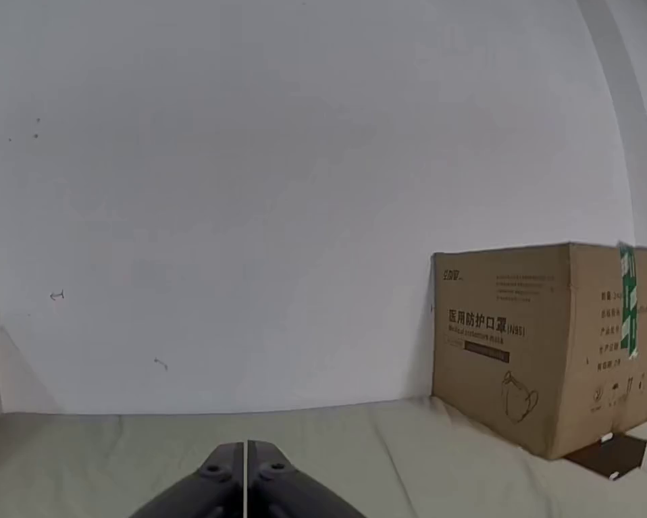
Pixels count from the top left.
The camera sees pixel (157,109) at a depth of 111cm.
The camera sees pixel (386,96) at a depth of 133cm.
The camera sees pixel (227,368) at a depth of 113cm.
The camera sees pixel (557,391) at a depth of 76cm.
